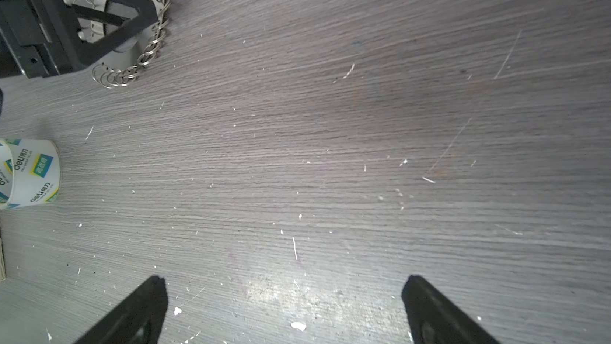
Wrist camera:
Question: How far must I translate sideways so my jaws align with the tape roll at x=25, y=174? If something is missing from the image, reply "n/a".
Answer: Left 33.9 cm.

